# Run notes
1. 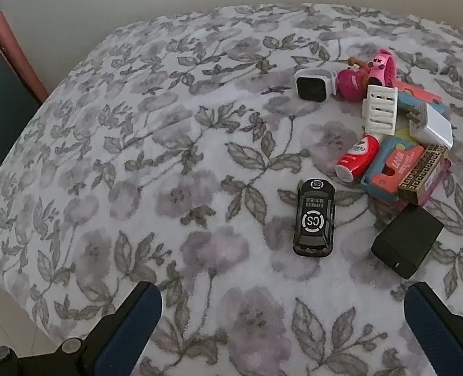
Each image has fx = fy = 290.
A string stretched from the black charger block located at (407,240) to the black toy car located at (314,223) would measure 8 cm.
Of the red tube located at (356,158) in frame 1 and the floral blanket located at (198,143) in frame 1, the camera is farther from the floral blanket.
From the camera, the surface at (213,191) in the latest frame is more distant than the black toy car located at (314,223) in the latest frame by 8 cm.
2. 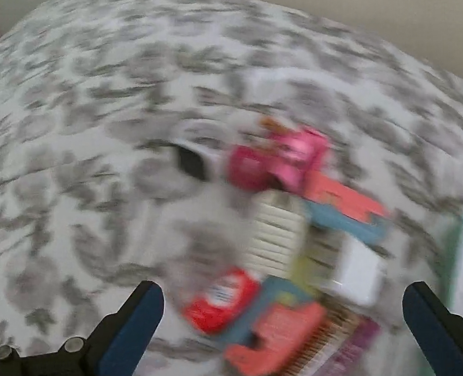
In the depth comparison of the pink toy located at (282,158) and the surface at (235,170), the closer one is the pink toy located at (282,158).
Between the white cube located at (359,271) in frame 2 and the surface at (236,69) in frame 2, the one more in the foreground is the white cube located at (359,271) in frame 2.
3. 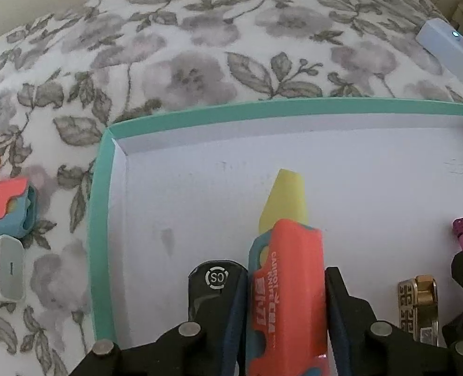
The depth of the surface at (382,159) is 18 cm.
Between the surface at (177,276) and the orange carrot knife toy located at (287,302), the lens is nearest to the orange carrot knife toy located at (287,302).
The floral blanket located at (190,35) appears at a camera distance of 24 cm.
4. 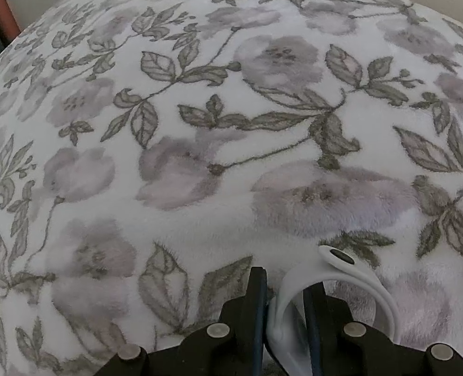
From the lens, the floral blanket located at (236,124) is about 17 cm away.
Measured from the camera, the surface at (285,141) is 16 cm away.
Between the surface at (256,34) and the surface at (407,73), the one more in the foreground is the surface at (407,73).
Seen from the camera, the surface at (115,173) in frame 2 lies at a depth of 25 cm.
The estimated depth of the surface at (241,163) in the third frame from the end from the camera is 21 cm.
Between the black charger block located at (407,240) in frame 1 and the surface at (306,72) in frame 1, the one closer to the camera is the black charger block located at (407,240) in frame 1.
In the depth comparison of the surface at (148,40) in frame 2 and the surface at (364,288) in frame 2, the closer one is the surface at (364,288) in frame 2.
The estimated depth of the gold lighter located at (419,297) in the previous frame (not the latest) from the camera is 12 cm.
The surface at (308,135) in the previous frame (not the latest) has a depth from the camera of 18 cm.
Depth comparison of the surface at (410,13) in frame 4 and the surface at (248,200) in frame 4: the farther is the surface at (410,13) in frame 4.
